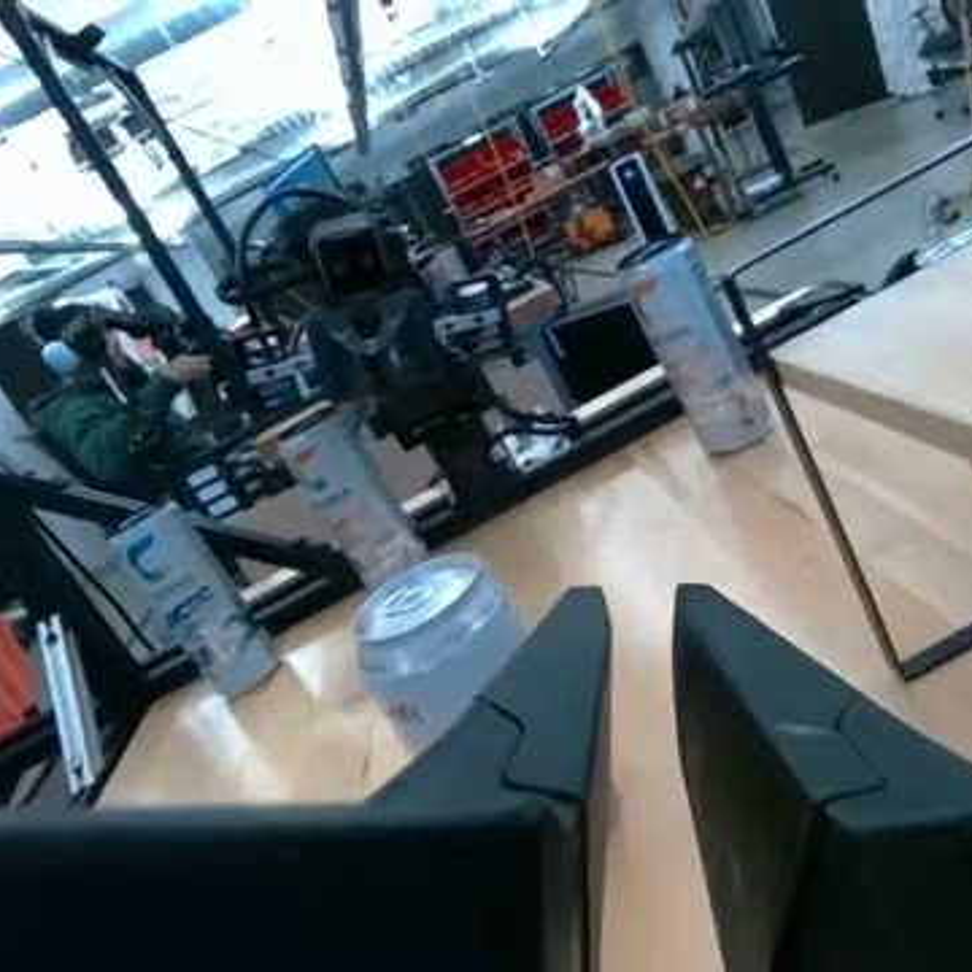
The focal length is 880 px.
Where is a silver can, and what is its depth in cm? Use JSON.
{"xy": [317, 444], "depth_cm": 65.5}
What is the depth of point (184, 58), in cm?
398.7
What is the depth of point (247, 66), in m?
4.042
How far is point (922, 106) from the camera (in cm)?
453.7
